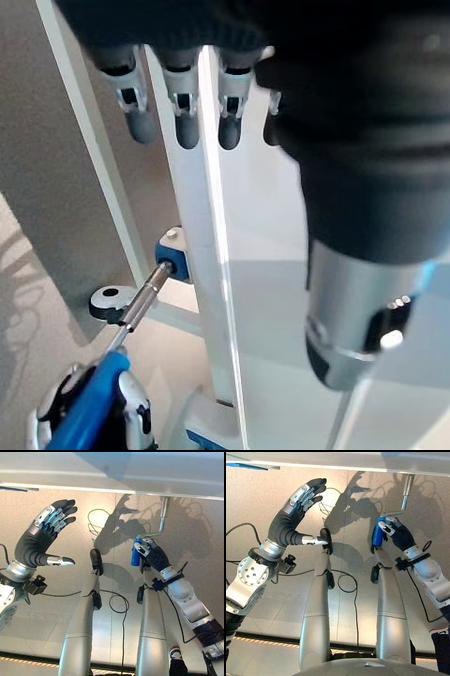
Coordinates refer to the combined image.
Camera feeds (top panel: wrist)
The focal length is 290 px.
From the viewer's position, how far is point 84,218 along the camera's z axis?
2.067ft

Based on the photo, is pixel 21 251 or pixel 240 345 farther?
pixel 21 251

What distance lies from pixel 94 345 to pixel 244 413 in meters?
0.48

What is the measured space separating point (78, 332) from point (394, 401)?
0.65 meters

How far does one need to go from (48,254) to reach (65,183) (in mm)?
146

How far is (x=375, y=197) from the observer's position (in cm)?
5.6

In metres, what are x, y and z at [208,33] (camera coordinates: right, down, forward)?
(-0.004, -0.040, 0.065)

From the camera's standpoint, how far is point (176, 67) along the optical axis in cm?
13.6

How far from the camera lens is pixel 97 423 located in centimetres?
20.2

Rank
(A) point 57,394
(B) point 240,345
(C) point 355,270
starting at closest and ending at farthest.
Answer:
1. (C) point 355,270
2. (A) point 57,394
3. (B) point 240,345

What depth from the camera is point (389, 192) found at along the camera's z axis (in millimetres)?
55

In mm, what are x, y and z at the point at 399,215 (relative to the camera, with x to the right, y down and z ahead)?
(33, -2, 57)

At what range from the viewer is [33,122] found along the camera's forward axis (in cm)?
51.7

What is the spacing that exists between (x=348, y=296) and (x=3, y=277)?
0.61 metres

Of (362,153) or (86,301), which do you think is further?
(86,301)

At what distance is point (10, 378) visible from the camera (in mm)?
546

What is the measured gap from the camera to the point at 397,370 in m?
0.22
